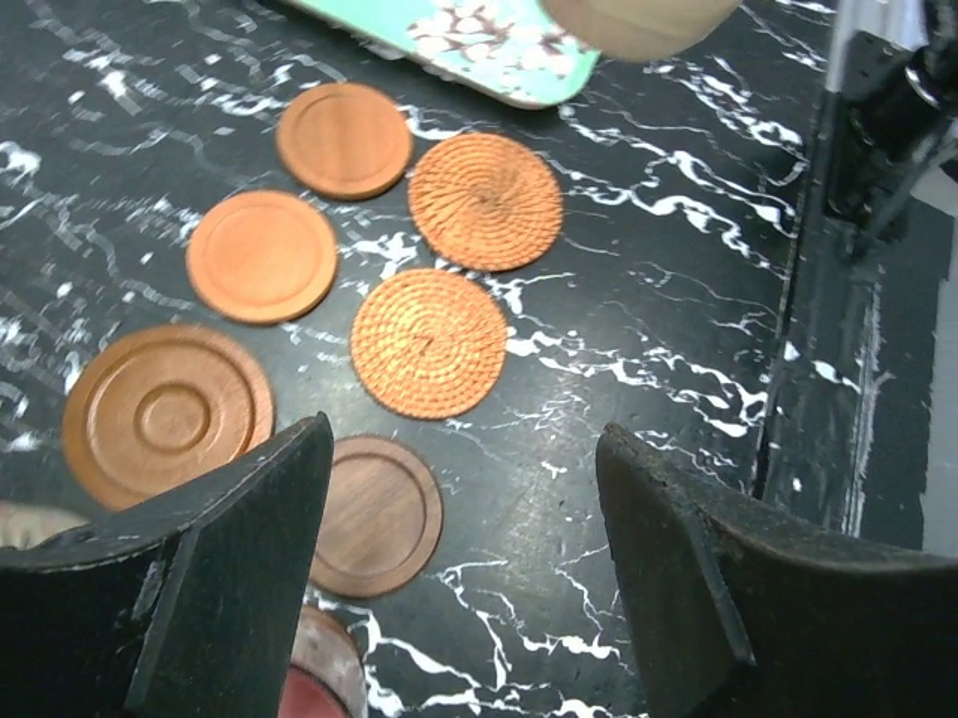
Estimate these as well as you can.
Say whether the arm needs to shift left or right to align with the green tray seen at [500, 48]. -> Right.
Forward gap along the tool axis between gripper tips and the green tray seen at [500, 48] (cm)? -> 38.7 centimetres.
